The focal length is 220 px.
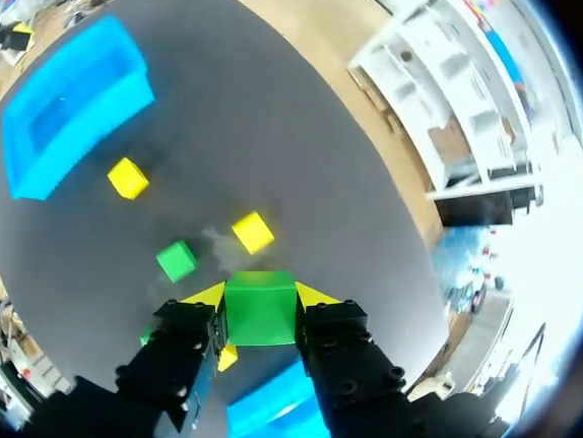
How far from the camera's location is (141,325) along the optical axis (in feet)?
0.631

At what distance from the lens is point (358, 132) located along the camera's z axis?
291 millimetres

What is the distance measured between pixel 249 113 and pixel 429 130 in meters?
1.471

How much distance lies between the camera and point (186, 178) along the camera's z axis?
0.217m

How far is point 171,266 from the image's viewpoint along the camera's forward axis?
7.27 inches

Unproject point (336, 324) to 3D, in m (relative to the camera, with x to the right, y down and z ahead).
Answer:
(0.019, 0.042, 0.078)

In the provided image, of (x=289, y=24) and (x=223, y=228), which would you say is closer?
(x=223, y=228)

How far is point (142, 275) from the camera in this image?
197mm

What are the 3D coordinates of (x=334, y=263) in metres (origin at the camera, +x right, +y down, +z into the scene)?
(0.057, 0.058, 0.274)

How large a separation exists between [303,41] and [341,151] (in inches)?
54.43

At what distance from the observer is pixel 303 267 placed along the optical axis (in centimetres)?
26.0

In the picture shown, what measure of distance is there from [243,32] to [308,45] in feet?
4.115

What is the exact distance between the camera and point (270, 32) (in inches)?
9.87

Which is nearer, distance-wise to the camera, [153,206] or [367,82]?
[153,206]

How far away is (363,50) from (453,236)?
1.486 meters

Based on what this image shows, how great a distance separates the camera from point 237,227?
0.686 ft

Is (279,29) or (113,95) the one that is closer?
(113,95)

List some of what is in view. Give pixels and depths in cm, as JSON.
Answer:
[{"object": "green cube", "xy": [259, 311], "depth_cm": 9.7}]
